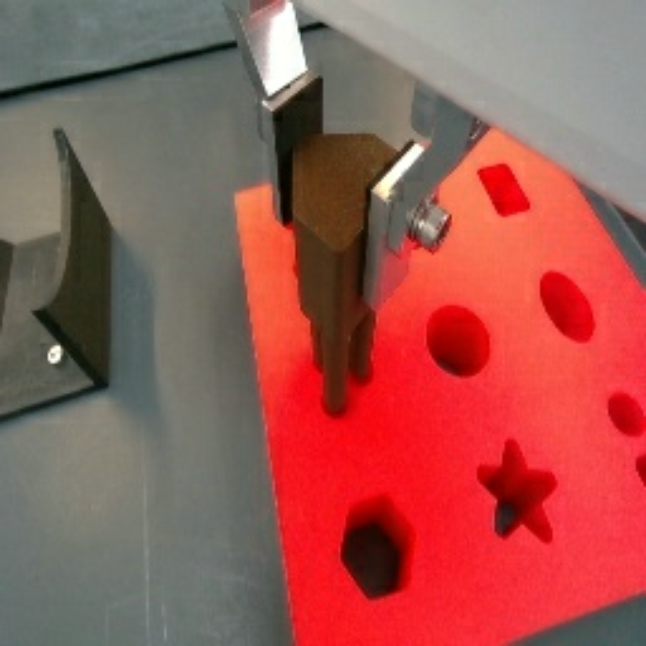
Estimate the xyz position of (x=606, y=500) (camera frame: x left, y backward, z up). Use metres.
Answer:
(-0.137, -0.183, -0.063)

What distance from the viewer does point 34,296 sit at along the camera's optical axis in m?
0.296

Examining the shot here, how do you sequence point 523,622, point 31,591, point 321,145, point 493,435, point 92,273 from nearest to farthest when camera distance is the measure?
point 321,145, point 523,622, point 493,435, point 31,591, point 92,273

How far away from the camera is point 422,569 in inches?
6.85

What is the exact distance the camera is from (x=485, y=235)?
0.250m

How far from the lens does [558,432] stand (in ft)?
0.647

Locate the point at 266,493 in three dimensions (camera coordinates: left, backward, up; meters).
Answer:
(0.030, -0.239, -0.078)

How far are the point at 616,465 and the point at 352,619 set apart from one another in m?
0.140

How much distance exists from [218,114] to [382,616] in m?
0.354

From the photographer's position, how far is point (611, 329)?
0.220 meters

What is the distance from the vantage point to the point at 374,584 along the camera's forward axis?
216 mm

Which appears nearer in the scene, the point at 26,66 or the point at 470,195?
the point at 470,195

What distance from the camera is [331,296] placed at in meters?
0.134

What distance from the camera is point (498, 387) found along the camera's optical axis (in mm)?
208

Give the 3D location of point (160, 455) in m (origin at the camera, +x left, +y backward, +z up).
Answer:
(0.099, -0.250, -0.064)

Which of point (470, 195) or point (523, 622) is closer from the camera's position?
point (523, 622)

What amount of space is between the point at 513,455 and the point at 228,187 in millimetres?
269

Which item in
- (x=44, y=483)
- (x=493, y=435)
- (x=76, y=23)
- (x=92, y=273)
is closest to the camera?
(x=493, y=435)

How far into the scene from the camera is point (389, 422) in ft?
0.664

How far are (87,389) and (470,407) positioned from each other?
0.804ft

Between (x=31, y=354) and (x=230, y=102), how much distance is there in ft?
0.810

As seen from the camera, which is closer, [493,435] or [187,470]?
[493,435]

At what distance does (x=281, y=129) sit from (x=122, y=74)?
0.382 meters
